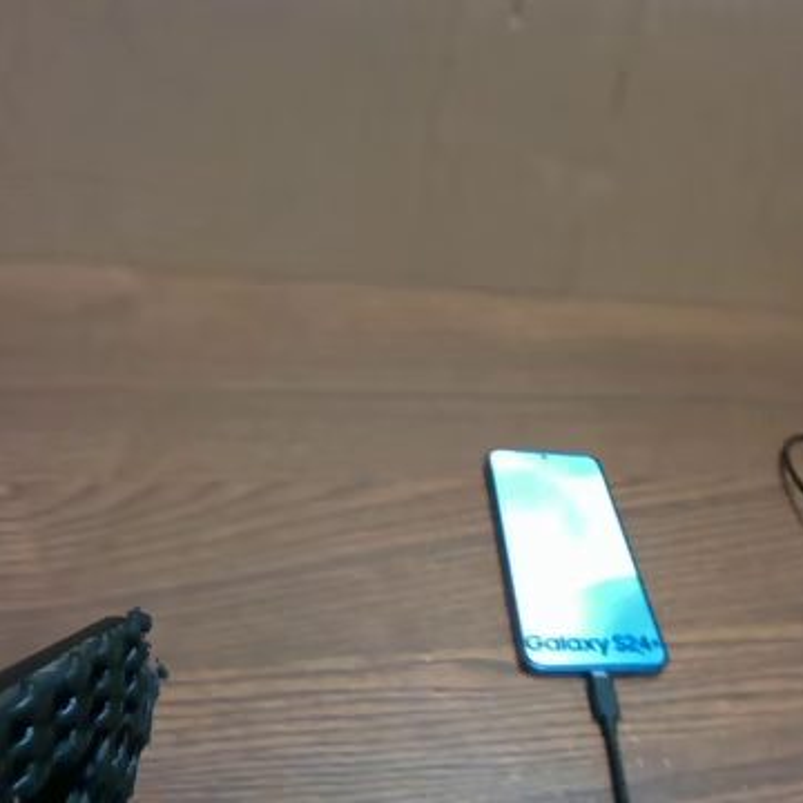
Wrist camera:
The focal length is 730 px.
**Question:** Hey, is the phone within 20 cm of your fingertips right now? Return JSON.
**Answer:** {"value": false}

